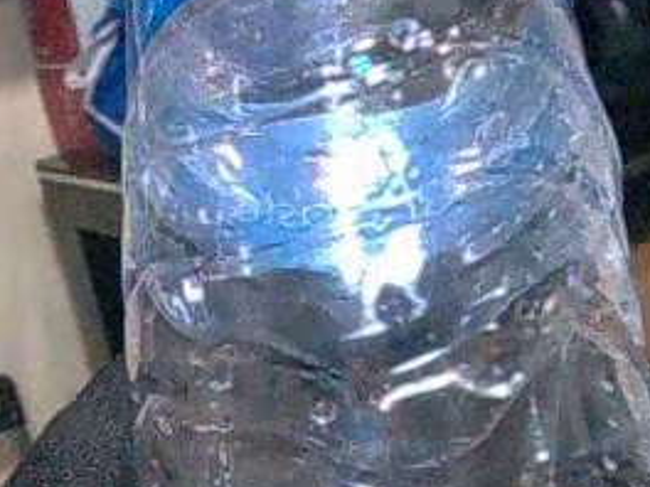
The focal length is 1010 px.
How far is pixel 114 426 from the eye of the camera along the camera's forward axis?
80 mm

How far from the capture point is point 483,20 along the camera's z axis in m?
0.091

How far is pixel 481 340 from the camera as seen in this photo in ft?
0.241

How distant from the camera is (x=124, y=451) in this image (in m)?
0.078

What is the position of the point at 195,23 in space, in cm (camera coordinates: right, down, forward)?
(-1.2, -2.0, 9.4)

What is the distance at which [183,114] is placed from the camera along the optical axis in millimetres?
92

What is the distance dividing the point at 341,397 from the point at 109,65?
36.48 inches

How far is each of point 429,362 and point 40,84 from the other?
3.749 ft

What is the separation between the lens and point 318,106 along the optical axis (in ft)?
0.281

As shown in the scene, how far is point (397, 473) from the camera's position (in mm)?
69

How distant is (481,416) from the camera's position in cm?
7.1

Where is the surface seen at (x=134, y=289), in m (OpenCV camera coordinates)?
(-0.017, 0.004, 0.088)

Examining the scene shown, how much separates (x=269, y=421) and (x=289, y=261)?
0.013 metres

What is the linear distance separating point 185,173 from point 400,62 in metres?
0.021

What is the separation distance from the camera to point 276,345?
7.5cm

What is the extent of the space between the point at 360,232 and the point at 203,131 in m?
0.020

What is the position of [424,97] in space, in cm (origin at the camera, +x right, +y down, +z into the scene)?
(0.8, -1.2, 8.6)
